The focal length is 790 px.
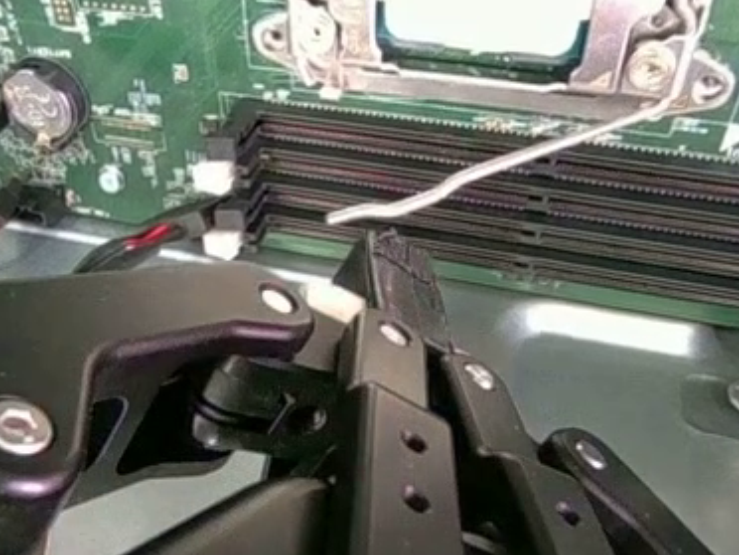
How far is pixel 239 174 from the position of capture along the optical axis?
0.19 meters

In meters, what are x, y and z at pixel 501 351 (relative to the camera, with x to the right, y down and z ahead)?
(0.033, 0.019, 0.203)

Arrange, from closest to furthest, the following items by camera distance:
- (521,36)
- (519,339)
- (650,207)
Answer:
(521,36), (650,207), (519,339)

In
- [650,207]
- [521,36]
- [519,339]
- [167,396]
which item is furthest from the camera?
[519,339]

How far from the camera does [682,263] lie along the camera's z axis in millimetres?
191

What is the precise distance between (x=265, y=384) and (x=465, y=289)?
0.372 feet

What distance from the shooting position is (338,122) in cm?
19.0

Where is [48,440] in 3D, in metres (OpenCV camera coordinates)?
(-0.030, 0.015, 0.071)

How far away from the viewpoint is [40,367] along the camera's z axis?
79 mm

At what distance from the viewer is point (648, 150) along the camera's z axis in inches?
7.10

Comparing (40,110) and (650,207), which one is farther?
(40,110)

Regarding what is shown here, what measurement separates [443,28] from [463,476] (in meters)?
0.10

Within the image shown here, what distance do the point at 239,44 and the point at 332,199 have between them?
0.147 feet

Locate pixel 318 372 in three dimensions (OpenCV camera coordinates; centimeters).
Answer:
(-0.8, 1.4, 11.5)

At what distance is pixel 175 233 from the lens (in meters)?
0.20

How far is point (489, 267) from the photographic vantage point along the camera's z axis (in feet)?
0.69

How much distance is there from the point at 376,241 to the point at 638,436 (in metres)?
0.08

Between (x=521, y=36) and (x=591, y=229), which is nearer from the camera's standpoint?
(x=521, y=36)

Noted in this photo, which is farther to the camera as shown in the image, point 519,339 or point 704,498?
point 519,339

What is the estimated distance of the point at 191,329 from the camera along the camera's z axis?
99mm

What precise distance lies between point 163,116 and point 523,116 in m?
0.09

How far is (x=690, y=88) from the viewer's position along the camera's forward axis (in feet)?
0.55
